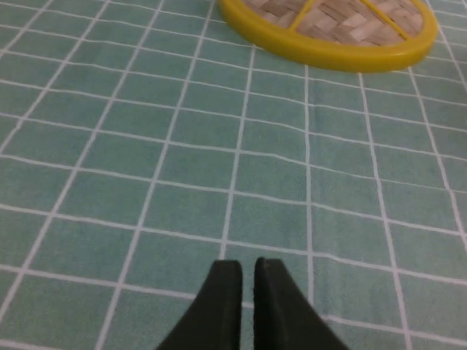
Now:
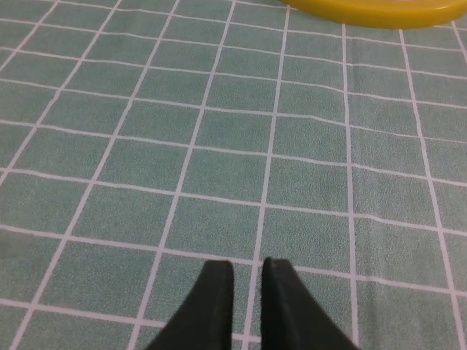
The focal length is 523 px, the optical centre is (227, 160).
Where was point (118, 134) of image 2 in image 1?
[80, 166]
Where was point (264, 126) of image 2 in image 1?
[227, 162]
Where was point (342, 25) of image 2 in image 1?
[305, 66]
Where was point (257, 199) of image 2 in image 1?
[219, 235]
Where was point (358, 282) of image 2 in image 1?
hidden
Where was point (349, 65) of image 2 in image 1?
[311, 106]
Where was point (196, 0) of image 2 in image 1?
[164, 34]
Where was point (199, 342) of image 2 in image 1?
on the gripper
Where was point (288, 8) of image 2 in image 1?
[253, 47]
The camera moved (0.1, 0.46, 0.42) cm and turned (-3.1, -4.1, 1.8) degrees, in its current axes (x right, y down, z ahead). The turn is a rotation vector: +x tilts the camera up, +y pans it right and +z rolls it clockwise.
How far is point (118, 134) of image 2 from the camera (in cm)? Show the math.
Same point in image 1: (80, 166)
Lens distortion: small
With the camera's turn undone = (80, 166) rotated by (3.1, 4.1, -1.8) degrees = (119, 142)
Shift in y = 142 - 134 = 8 px, too small to triangulate
Estimated depth ≈ 32.7 cm
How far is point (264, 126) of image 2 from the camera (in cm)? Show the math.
Same point in image 1: (227, 162)
Lens distortion: small
With the camera's turn undone = (227, 162) rotated by (3.1, 4.1, -1.8) degrees = (264, 133)
Shift in y = 133 - 126 = 7 px, too small to triangulate
Estimated depth ≈ 34.2 cm
